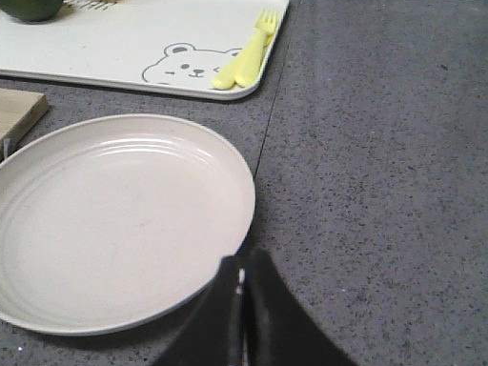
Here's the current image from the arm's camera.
* **approach-axis distance from the fingertips to the off-white plate at pixel 110,219:** 206 mm
* **the off-white plate at pixel 110,219 side-to-side offset from the jaws:** 100 mm to the left
